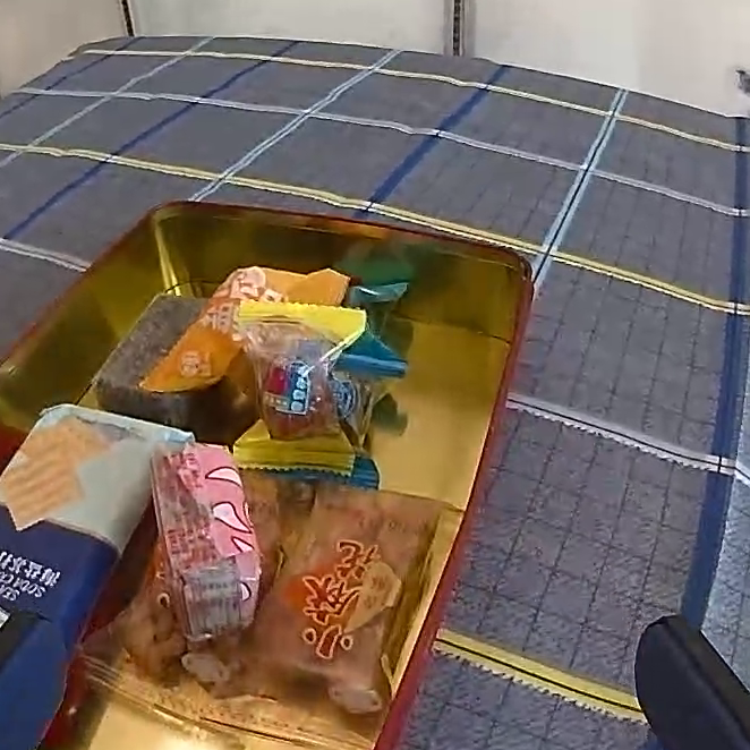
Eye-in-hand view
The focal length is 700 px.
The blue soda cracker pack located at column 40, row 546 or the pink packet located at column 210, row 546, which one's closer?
the pink packet
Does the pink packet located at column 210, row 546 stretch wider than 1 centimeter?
yep
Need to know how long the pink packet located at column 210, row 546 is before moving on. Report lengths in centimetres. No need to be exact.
6 centimeters
